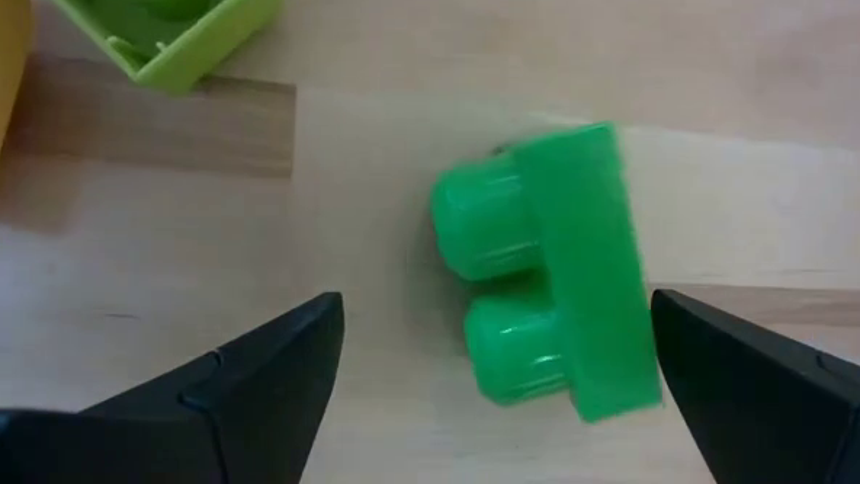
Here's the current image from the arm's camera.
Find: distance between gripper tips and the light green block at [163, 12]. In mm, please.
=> It's 91mm.
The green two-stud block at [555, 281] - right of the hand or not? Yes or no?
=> yes
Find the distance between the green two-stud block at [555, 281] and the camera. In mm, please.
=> It's 101mm away.
